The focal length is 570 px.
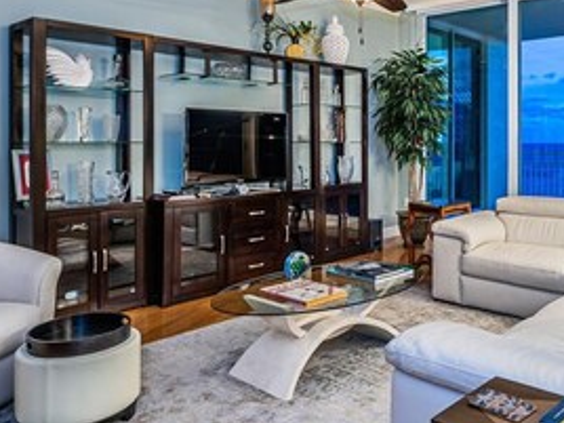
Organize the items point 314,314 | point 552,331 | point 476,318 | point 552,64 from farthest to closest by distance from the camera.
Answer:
1. point 552,64
2. point 476,318
3. point 314,314
4. point 552,331

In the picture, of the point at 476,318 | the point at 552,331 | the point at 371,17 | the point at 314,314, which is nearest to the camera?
the point at 552,331

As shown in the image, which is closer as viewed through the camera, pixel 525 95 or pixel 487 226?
pixel 487 226

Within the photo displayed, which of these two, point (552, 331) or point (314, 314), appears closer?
point (552, 331)

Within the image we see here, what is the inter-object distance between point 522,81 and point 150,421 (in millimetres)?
4807

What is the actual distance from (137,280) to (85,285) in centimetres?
37

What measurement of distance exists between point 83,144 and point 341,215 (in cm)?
245

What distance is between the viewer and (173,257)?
439 cm

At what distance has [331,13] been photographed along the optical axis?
5872 millimetres

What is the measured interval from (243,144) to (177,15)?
1170 millimetres

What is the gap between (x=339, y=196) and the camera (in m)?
5.64

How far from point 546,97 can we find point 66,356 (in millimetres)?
4916

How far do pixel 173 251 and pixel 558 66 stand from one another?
405 centimetres

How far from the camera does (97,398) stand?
8.38 feet

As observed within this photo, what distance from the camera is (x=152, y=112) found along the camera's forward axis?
4491 mm

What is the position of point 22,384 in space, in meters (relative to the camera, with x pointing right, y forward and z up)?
(-1.00, 2.57, -0.67)

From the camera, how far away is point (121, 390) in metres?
2.63

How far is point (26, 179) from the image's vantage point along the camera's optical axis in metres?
4.00

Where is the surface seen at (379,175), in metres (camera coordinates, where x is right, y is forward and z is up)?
(1.18, 6.55, 0.44)

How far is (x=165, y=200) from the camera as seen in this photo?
4294mm

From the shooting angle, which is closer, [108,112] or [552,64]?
[108,112]

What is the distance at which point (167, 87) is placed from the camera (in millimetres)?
4758

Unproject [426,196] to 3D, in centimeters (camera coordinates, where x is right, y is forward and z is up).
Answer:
(175, 662, 19)
